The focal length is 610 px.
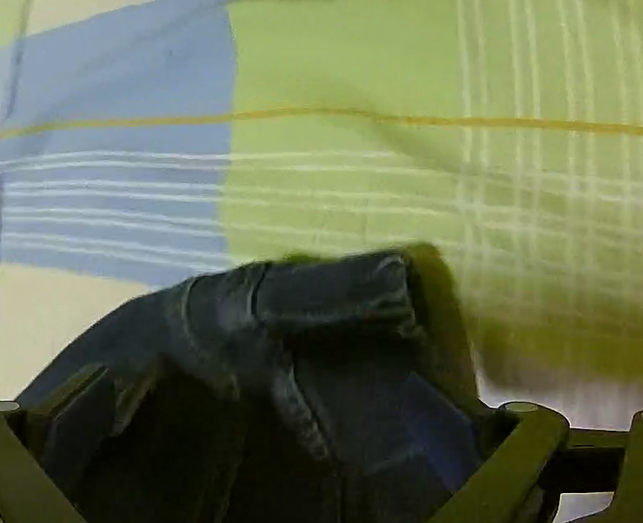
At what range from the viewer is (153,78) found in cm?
27.3

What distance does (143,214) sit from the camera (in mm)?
271

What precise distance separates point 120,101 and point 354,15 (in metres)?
0.131

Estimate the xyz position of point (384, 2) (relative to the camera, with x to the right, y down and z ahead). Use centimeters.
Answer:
(2.3, -8.9, 20.4)

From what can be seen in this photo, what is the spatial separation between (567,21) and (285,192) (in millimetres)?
117

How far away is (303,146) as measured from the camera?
0.225 m

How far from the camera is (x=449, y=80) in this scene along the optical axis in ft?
0.622

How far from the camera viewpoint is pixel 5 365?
312mm

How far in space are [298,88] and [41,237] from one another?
16.5cm

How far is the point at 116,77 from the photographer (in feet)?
0.933

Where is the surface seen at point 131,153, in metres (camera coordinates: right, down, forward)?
(-0.087, -0.050, 0.277)

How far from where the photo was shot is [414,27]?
0.197 meters

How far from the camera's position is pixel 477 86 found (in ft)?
0.602

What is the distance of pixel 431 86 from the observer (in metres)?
0.194

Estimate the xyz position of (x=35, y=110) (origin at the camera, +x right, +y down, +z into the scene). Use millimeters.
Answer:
(-157, -84, 314)
